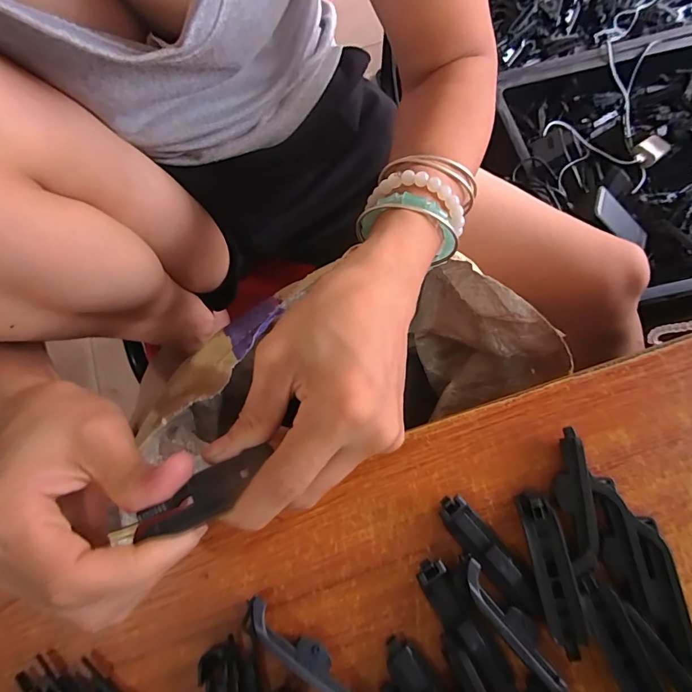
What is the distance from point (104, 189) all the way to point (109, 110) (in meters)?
0.036

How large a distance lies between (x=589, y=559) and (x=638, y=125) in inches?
31.33

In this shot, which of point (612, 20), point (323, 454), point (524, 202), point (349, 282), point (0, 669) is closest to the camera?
point (323, 454)

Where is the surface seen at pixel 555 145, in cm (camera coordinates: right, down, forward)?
(31.2, -29.9, 60.9)

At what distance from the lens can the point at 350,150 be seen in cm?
37.4

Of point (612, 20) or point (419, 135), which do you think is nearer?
point (419, 135)

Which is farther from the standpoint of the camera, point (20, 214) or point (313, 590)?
point (313, 590)

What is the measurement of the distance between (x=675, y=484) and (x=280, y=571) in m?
0.230

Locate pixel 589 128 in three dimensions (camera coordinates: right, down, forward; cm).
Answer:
(42.1, -37.5, 70.5)

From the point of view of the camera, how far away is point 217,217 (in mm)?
359

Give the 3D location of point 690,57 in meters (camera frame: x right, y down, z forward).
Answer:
(0.616, -0.516, 0.732)

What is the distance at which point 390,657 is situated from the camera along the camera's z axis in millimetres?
210

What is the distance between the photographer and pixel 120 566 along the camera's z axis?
0.141 m

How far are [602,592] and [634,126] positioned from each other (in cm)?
79.2

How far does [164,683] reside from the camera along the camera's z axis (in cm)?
21.4

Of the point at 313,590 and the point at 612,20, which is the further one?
the point at 612,20

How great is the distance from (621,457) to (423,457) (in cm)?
11.6

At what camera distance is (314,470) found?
0.154 metres

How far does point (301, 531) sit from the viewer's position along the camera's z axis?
0.232 m

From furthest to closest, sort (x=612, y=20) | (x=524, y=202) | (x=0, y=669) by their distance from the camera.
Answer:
(x=612, y=20) → (x=524, y=202) → (x=0, y=669)

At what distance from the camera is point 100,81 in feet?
0.593

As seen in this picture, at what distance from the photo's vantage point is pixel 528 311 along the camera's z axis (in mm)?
289

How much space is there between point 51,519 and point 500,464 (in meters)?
0.217
